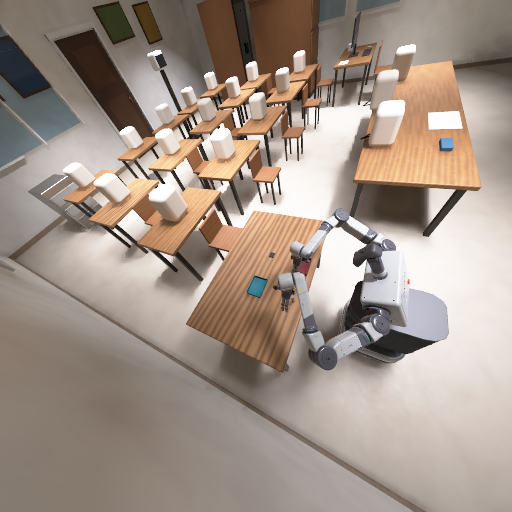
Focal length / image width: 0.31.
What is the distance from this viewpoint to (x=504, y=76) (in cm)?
388.5

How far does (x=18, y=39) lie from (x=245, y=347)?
6.434m

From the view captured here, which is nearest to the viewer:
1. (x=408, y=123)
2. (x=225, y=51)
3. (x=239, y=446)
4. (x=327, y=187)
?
(x=239, y=446)

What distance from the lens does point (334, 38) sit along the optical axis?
16.183 feet

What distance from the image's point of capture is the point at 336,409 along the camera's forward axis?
153.2 cm

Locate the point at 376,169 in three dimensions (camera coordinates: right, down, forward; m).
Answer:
(1.287, -0.924, 1.985)

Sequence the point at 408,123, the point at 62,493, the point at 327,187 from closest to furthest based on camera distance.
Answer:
the point at 62,493
the point at 408,123
the point at 327,187

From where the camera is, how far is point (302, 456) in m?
1.117

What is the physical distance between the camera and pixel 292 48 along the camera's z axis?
187.27 inches

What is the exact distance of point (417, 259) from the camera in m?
2.094

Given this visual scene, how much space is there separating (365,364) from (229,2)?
7967mm

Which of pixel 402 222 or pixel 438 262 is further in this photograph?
pixel 402 222

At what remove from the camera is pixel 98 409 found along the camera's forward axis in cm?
61.9

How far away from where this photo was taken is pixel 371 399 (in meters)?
1.522

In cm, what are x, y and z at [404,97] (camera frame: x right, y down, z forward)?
(219.5, -234.3, 274.9)

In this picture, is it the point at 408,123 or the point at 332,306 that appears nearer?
the point at 332,306

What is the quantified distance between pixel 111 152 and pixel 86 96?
1.125 meters

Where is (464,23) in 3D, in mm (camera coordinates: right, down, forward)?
(4523, -5044, 4034)

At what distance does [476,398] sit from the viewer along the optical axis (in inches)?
55.26

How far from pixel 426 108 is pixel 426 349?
117.55 inches

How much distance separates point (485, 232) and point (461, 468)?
225.6cm

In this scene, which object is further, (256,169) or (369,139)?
(256,169)

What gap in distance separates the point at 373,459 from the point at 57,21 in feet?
26.326
